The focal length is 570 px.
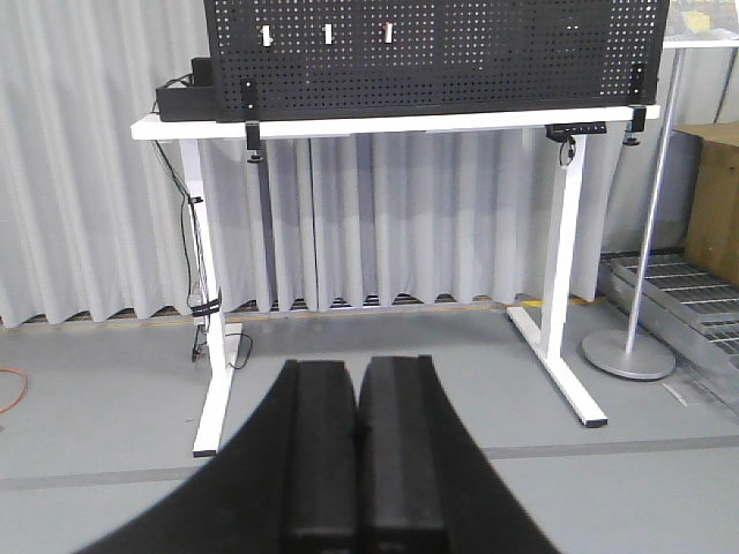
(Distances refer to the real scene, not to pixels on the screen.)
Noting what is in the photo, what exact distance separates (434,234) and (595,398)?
76.9 cm

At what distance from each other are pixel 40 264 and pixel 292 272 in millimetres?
861

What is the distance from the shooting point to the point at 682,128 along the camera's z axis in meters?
2.07

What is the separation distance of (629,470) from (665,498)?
100 mm

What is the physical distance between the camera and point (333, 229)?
2028 millimetres

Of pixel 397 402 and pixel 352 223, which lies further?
pixel 352 223

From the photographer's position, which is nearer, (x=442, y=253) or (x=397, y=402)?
(x=397, y=402)

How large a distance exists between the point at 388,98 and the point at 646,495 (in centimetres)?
105.9

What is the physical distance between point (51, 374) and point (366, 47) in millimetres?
1404

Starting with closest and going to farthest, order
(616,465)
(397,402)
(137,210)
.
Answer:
(397,402), (616,465), (137,210)

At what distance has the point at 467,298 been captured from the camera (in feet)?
7.08

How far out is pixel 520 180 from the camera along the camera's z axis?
6.569 feet

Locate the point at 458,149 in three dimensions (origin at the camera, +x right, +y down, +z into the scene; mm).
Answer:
(349, -351, 1951)

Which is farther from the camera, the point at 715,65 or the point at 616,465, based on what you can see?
the point at 715,65

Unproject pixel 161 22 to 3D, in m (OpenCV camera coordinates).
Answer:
(-0.612, -0.717, 1.788)

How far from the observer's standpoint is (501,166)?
1992 mm

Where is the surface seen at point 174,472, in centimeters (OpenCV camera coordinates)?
(-43.8, 53.2, 137.4)

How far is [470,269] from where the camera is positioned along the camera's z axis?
6.980 ft

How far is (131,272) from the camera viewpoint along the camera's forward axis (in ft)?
6.62

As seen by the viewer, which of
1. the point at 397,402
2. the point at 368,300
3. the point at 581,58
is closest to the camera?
the point at 397,402

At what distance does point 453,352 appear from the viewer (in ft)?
6.15

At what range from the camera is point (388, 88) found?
1.23m

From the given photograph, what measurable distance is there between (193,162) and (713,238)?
1.68 meters
